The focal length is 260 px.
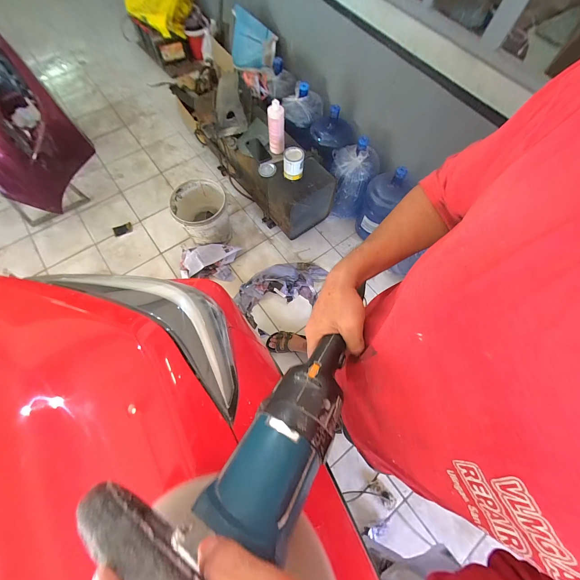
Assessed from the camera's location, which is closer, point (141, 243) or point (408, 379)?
point (408, 379)

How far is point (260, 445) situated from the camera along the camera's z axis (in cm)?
26.9

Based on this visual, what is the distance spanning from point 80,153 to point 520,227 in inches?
72.16

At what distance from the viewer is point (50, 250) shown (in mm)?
1566

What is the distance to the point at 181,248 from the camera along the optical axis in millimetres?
1590

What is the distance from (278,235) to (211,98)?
34.48 inches

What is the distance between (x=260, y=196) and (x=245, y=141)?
292 millimetres

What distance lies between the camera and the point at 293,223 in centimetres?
148.1

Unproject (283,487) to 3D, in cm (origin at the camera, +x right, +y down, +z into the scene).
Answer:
(-0.6, 18.7, 24.5)

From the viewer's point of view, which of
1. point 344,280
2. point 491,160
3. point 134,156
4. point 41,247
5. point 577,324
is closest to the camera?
point 577,324

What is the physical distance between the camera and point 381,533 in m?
1.075

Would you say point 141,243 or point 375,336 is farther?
point 141,243

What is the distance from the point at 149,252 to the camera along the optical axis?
1.583m

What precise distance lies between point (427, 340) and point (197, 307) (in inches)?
16.32

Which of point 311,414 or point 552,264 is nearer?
point 552,264

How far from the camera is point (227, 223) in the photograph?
1.541 meters

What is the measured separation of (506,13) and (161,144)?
1949 mm

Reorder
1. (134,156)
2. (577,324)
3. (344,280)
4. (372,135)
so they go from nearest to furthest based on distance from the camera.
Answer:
(577,324) < (344,280) < (372,135) < (134,156)

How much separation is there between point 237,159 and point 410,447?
5.139 ft

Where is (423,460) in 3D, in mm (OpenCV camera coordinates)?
(135, 171, 260)

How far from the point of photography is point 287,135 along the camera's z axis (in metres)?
1.387

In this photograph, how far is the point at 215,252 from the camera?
1500 millimetres

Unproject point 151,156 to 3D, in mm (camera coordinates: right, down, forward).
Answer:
(-980, -947, 1843)
